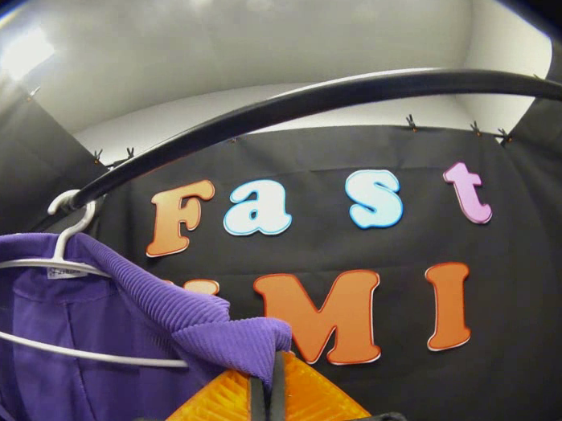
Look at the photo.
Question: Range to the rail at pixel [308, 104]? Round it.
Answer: 15cm

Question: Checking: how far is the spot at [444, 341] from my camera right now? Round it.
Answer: 55cm

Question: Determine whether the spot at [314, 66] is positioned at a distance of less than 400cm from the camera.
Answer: yes

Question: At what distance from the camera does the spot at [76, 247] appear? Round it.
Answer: 22cm

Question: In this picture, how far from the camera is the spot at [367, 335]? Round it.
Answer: 61cm

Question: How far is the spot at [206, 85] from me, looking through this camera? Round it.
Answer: 207cm

